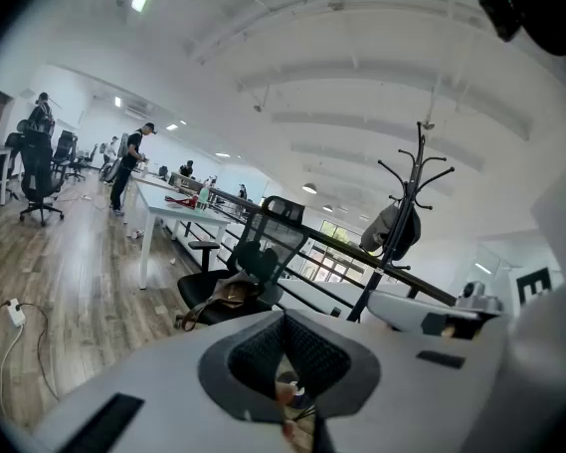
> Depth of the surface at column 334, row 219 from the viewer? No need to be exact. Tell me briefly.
Around 5.1 m.
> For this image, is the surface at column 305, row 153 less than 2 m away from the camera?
No.
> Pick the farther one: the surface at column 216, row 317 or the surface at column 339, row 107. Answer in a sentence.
That's the surface at column 339, row 107.
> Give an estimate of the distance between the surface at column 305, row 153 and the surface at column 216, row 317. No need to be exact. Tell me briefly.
About 4.7 m, straight-line.
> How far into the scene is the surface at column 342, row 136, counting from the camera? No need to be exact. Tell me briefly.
Roughly 3.2 m.
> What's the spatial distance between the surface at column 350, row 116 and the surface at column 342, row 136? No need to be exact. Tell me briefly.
0.6 m
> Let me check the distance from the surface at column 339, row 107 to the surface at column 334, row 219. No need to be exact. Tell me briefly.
Close to 3.4 m.
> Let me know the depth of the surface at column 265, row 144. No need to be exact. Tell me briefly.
Somewhere near 4.1 m.
